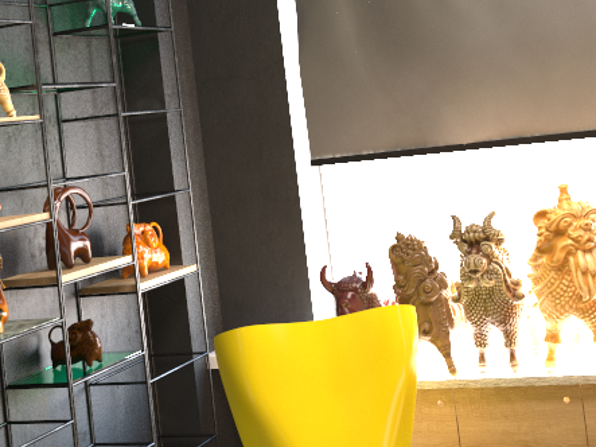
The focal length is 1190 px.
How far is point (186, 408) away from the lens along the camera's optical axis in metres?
5.16

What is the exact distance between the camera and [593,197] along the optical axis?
16.3ft

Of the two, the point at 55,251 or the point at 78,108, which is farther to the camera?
the point at 78,108

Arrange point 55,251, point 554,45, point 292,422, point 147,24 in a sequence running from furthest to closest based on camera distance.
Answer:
point 147,24, point 554,45, point 55,251, point 292,422

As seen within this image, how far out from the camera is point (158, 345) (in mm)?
5176

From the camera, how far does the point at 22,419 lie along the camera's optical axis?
433cm

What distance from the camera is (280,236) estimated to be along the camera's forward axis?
5226 millimetres

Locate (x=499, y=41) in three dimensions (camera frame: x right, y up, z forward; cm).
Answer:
(81, 73, 473)

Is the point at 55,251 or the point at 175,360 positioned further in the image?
the point at 175,360

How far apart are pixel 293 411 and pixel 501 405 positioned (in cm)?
92

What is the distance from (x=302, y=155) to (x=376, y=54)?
0.57 m

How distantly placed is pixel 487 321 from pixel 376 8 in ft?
4.68

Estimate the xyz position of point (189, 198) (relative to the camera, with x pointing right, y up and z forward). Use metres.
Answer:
(-0.47, 0.11, 5.17)

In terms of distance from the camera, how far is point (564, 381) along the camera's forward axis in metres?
4.18

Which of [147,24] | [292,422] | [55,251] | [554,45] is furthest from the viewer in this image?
[147,24]

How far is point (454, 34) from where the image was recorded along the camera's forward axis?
479cm

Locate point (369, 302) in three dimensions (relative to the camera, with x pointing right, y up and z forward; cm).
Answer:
(26, -28, 441)

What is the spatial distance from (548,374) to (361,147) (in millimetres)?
1320

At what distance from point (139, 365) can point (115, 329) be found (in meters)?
0.24

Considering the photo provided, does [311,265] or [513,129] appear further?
[311,265]

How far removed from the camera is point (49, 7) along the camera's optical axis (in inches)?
180

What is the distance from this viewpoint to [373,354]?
3.80 m

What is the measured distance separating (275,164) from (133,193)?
615 millimetres
